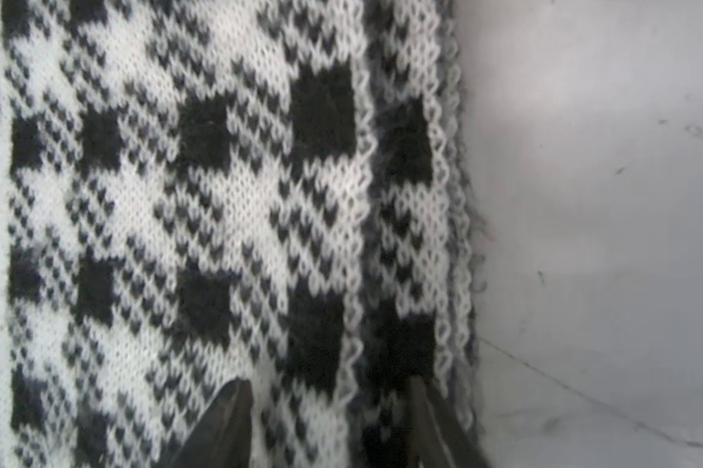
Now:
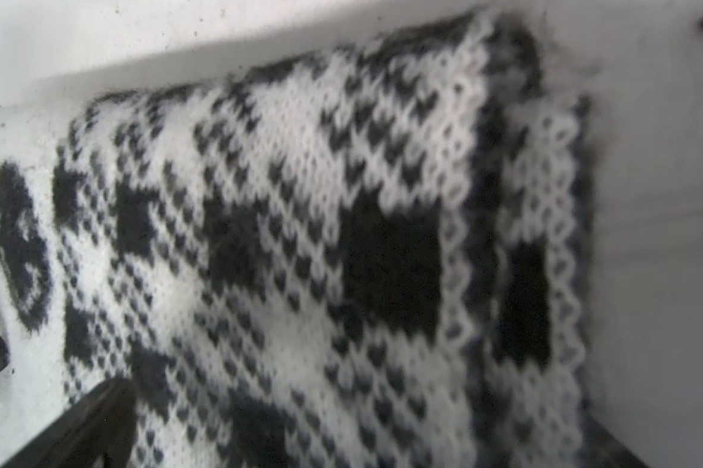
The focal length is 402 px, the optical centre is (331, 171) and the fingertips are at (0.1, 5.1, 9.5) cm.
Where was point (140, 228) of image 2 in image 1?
out of view
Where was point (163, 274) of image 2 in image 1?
[116, 27]
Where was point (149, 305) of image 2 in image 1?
[102, 65]
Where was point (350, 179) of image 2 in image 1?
out of view
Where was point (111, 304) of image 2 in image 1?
[63, 89]
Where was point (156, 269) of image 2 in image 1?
[109, 25]
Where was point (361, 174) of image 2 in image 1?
out of view
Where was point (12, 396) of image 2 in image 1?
out of view
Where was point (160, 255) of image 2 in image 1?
[114, 8]
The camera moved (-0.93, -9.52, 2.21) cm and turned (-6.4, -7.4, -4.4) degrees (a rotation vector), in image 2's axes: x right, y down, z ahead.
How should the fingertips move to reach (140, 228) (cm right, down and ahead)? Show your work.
In image 1: out of view, so can't triangulate
Estimated depth ≈ 11.8 cm
Right of the camera = (x - centre x) * depth / focal length = (140 - 331) * 11.8 / 402 = -5.6 cm
Down from the camera = (y - centre y) * depth / focal length = (228 - 171) * 11.8 / 402 = 1.7 cm
Offset = (right, down, depth) - fingertips = (-5.6, 1.7, 11.8) - (0.1, 5.1, 9.5) = (-5.7, -3.4, 2.3) cm
Would the fingertips close on that exact spot? no
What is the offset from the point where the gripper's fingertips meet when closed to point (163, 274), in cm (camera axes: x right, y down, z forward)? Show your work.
In image 1: (116, 27)
Lens distortion: small
Without the rotation = (116, 27) rotated by (6.4, 7.4, 4.4) degrees = (183, -30)
Disparity in y = -30 - 274 = -304 px
Pixels from centre = -30 - 171 = -201 px
Depth = (focal length * move down - pixels from centre * move ahead) / disparity = (402 * (-9.52) - (-201) * 2.21) / (-304) = (-3827.04 - (-444.21)) / (-304) = -3382.83 / (-304) = 11.1 cm
Right of the camera ≈ -4.7 cm
Down from the camera ≈ 2.7 cm
Offset = (right, down, depth) - fingertips = (-4.7, 2.7, 11.1) - (0.1, 5.1, 9.5) = (-4.8, -2.4, 1.6) cm
Would the fingertips close on that exact spot? no
